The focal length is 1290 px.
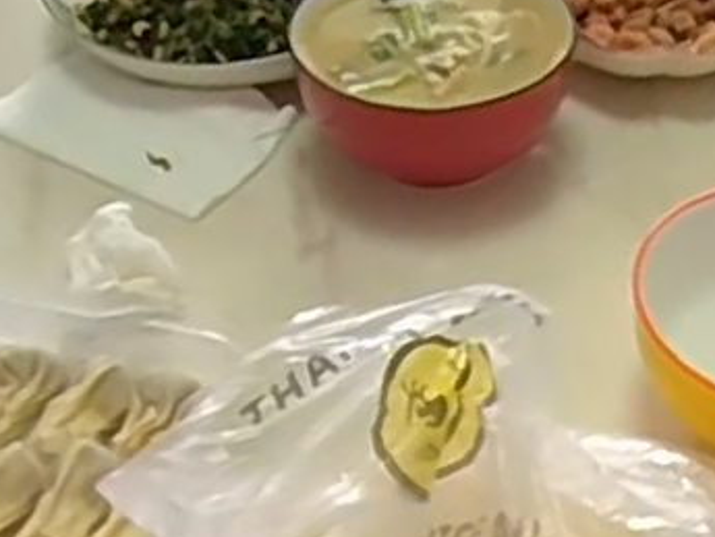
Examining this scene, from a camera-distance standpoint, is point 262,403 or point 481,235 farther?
point 481,235

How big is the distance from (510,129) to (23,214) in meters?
0.218

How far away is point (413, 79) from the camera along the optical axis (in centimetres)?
56.3

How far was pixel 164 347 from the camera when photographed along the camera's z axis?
50.5 cm

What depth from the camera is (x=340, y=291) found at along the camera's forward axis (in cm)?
55.9

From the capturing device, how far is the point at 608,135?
24.83 inches

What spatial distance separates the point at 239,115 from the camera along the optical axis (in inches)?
25.53

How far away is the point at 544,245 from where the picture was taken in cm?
58.2

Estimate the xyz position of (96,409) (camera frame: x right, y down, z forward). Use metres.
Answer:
(-0.095, 0.053, 0.497)

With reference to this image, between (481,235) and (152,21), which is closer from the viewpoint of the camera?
(481,235)

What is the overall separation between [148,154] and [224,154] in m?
0.035

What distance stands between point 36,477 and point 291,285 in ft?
0.456

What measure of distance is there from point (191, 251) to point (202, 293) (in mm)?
29

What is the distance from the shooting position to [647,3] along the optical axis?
2.132 feet

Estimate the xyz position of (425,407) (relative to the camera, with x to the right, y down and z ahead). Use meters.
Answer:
(0.019, 0.039, 0.366)

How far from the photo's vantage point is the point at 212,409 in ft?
1.158

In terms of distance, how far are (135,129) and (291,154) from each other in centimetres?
7.7

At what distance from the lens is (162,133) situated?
0.639 meters

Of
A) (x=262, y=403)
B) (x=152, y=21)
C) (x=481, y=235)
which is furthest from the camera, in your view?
(x=152, y=21)

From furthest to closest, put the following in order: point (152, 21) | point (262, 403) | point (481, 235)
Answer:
point (152, 21) > point (481, 235) > point (262, 403)

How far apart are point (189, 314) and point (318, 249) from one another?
6.5 cm

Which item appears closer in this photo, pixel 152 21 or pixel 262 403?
pixel 262 403

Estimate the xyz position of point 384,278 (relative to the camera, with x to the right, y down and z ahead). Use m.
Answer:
(0.012, 0.005, 0.565)
